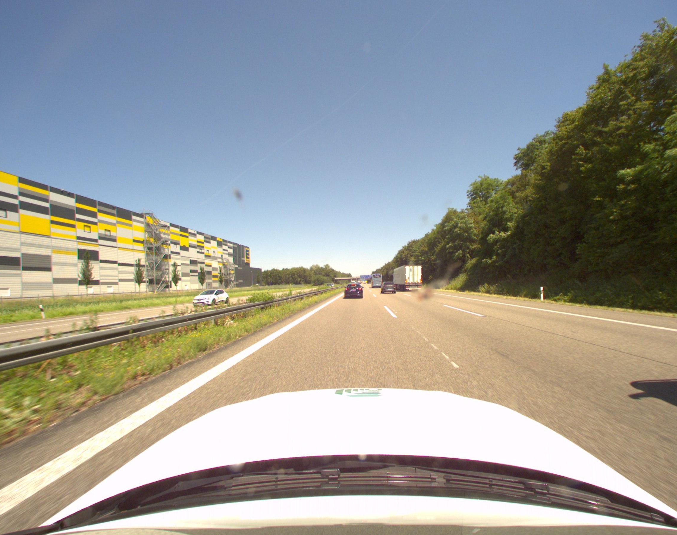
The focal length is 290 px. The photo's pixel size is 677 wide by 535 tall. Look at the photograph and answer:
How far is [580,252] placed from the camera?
65.6ft

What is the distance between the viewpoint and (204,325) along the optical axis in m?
9.86

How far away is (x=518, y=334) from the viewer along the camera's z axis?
7.74 metres

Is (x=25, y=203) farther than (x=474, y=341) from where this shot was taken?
Yes

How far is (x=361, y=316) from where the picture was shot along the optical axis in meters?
12.9

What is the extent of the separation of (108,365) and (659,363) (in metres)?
9.86

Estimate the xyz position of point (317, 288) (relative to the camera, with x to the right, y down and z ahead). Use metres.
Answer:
(-2.69, 2.72, 37.16)

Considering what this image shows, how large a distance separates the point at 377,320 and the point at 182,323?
22.0 ft

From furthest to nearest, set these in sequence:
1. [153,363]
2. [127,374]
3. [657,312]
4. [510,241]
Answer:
[510,241] > [657,312] > [153,363] > [127,374]

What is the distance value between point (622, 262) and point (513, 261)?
43.5 ft

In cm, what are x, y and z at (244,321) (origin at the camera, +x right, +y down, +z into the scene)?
(-362, 209, 1131)

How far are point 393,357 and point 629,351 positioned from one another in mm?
4938

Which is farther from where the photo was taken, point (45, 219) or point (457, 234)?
point (45, 219)

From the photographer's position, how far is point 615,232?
17.5 meters

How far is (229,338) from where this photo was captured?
25.9 feet

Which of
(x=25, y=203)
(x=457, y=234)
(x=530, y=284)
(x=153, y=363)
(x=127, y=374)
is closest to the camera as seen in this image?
(x=127, y=374)

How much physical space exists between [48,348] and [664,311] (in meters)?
20.6

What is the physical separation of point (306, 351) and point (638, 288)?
19.0 m

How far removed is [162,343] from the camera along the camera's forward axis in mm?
6941

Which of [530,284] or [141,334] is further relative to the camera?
[530,284]

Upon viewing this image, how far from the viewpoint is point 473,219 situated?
151ft

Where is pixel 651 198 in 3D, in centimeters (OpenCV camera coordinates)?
(1784, -386, 1563)

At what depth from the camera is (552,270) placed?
80.0ft
